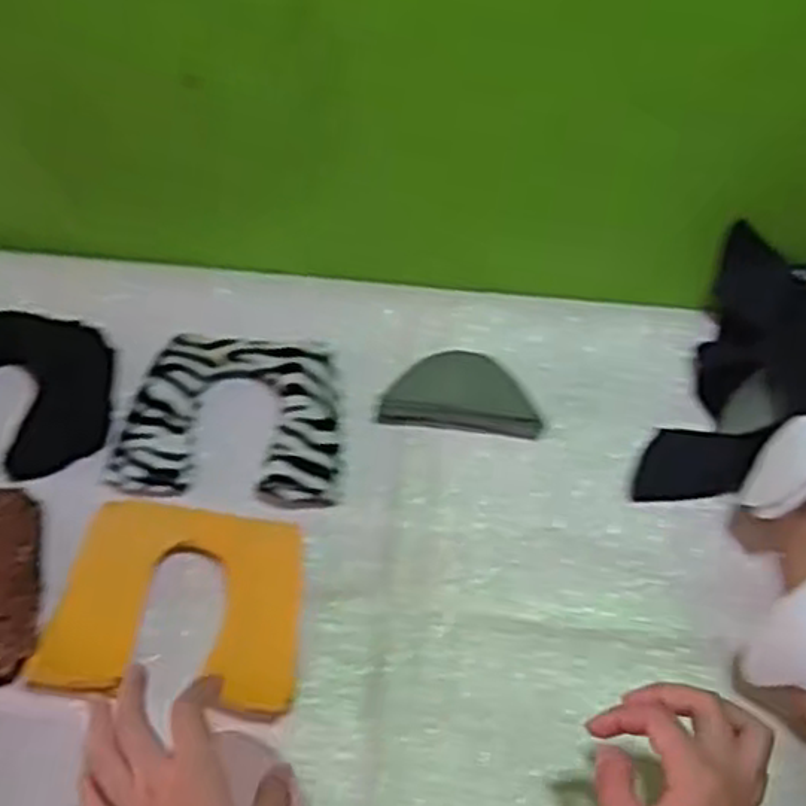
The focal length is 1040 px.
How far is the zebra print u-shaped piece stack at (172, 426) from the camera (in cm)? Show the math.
Edges: (107, 459), (342, 458)
True size: about 16.3 cm
Size in the image = sqrt((342 - 107)^2 + (459 - 458)^2) = 235 px
Depth = focal length * true size / size in the image = 1040 * 16.3 / 235 = 72.1 cm
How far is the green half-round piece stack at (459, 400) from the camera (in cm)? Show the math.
Edges: (378, 405), (544, 424)
True size: about 11.8 cm
Size in the image = sqrt((544 - 378)^2 + (424 - 405)^2) = 167 px
Depth = focal length * true size / size in the image = 1040 * 11.8 / 167 = 73.5 cm
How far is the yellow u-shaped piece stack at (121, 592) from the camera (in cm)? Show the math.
Edges: (40, 633), (297, 668)
True size: about 16.4 cm
Size in the image = sqrt((297 - 40)^2 + (668 - 633)^2) = 259 px
Depth = focal length * true size / size in the image = 1040 * 16.4 / 259 = 65.9 cm
